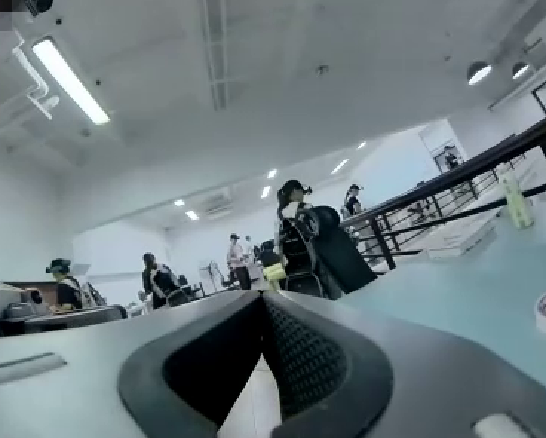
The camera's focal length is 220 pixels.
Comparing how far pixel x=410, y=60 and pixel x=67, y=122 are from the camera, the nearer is pixel x=67, y=122.
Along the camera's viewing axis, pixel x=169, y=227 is 5.26 metres out.
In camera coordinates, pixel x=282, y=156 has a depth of 3.37 metres.
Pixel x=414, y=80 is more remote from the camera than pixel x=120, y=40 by 2.31 metres.
